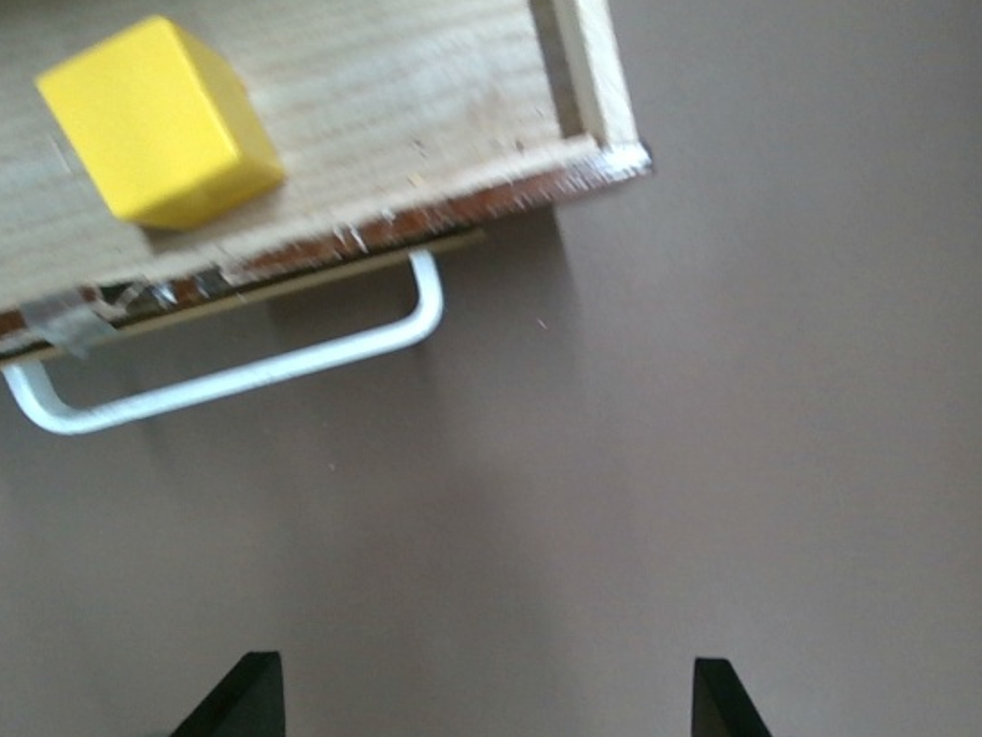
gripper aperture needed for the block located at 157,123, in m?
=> about 0.07 m
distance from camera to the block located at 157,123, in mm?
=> about 228 mm
